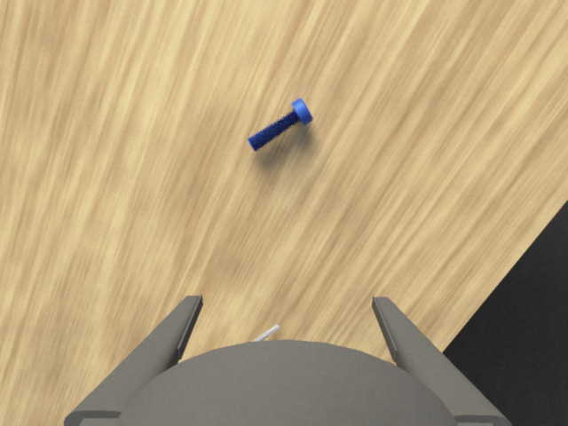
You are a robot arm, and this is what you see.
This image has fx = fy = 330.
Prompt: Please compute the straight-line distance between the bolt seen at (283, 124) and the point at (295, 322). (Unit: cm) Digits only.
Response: 15.3

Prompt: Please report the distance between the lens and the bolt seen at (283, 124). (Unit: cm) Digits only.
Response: 19.7

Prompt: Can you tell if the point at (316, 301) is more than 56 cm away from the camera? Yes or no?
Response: No

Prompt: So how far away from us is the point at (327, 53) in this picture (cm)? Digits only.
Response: 19.4

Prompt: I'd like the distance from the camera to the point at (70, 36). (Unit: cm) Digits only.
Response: 18.8

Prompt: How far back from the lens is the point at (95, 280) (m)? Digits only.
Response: 0.243

